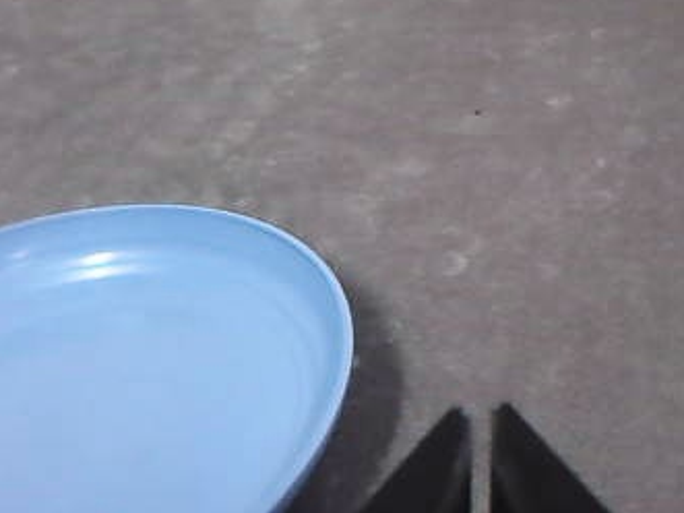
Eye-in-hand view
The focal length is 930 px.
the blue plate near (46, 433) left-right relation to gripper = Left.
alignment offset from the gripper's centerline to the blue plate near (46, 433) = 0.135 m to the left, then 0.099 m down.
